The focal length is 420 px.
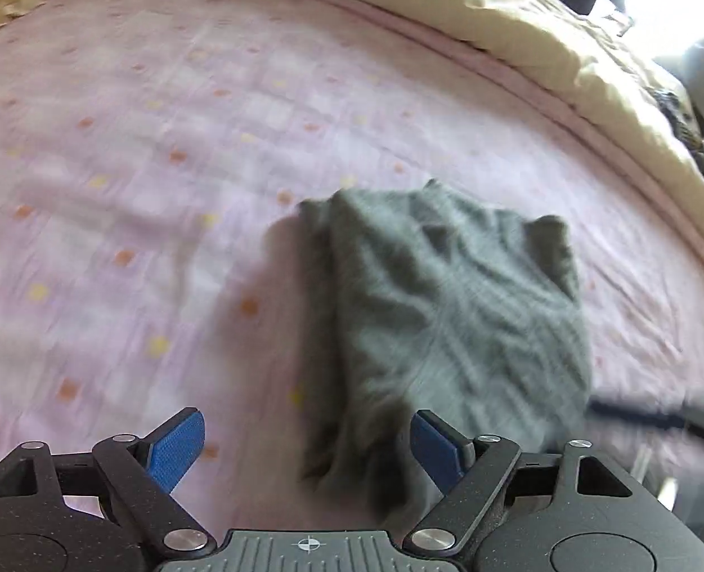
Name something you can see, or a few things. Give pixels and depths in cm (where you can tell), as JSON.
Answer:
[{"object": "cream quilt", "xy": [538, 40], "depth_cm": 48.0}, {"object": "grey garment", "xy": [454, 310]}, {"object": "pink bedsheet", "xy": [88, 226], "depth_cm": 21.8}]

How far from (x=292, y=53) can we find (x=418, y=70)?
15.8 centimetres

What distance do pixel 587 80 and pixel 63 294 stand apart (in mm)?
689

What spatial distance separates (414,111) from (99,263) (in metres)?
0.32

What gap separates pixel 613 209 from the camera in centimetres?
51.4

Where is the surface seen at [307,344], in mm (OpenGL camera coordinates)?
(-26, -34, -242)

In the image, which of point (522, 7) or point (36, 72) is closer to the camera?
point (36, 72)

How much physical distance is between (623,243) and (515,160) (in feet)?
0.67

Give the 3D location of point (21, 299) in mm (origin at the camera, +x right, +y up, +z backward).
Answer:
(-185, -3, -184)

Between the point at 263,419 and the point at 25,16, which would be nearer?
the point at 263,419

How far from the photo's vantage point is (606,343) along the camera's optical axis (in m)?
0.37

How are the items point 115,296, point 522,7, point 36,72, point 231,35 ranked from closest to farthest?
1. point 115,296
2. point 36,72
3. point 231,35
4. point 522,7

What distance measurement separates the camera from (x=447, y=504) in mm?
70

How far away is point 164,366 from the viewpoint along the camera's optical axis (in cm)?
20.5

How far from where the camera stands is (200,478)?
188mm

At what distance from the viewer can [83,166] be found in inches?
9.15

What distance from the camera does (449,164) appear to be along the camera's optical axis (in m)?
0.38

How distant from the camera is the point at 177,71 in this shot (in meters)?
0.30
